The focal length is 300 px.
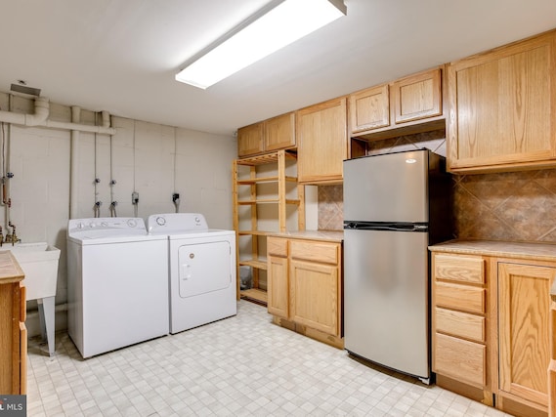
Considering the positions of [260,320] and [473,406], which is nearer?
[473,406]

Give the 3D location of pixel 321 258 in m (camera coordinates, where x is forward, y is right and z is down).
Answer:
(2.60, 0.37, 0.42)

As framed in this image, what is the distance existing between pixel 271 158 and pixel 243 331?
73.8 inches

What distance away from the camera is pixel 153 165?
3.53 metres

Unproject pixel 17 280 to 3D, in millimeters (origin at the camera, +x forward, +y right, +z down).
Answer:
(1131, -987, 273)

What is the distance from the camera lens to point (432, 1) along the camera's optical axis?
1.51 m

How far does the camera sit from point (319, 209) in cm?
338

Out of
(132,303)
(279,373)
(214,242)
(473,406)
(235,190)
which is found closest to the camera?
(473,406)

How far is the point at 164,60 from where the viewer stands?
6.68 feet

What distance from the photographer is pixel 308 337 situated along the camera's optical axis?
9.06 ft

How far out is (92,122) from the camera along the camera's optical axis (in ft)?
10.2

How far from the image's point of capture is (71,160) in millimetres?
2961

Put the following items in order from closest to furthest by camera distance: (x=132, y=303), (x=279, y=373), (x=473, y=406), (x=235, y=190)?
1. (x=473, y=406)
2. (x=279, y=373)
3. (x=132, y=303)
4. (x=235, y=190)

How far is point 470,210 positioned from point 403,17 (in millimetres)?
1483

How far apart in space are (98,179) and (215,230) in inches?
52.0

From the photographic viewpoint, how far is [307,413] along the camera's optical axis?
1.73 m

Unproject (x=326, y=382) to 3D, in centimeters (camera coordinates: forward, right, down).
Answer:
(205, 33, 116)

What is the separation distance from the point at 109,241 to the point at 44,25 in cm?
152

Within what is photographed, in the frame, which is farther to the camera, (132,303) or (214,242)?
(214,242)

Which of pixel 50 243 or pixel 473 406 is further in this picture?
pixel 50 243

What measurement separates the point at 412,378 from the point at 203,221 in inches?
100

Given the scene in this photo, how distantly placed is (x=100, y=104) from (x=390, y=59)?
2.63 metres

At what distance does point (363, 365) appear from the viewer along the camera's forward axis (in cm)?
228
